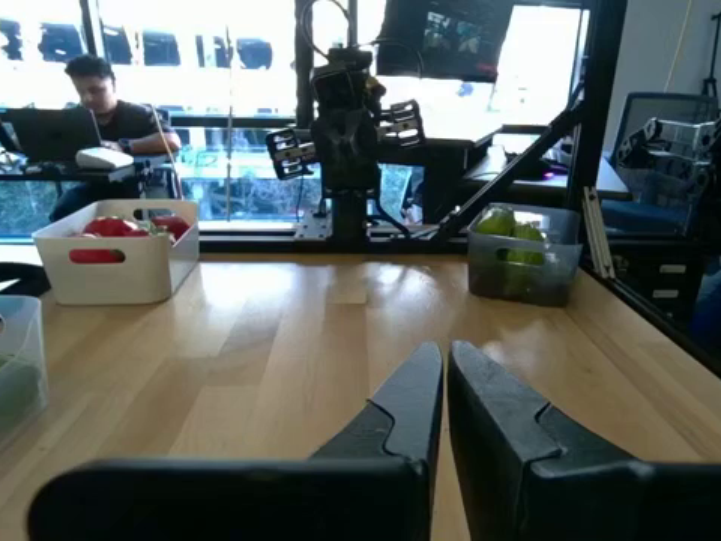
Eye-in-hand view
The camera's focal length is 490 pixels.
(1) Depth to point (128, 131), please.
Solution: The camera is 104.7 in from point (128, 131).
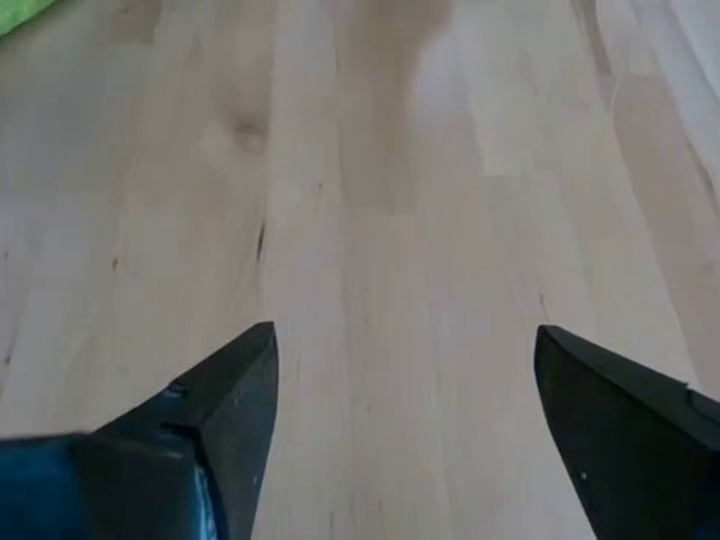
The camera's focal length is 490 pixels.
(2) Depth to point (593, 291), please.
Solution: The camera is 11.0 in from point (593, 291).
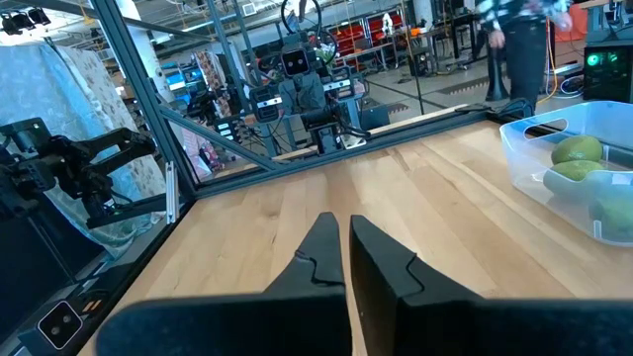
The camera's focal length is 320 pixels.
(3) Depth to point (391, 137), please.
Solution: The camera is 29.3 in from point (391, 137).
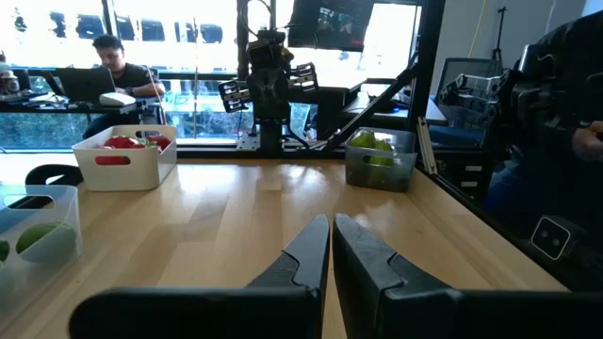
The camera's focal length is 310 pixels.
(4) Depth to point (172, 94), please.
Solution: The camera is 132.8 in from point (172, 94).
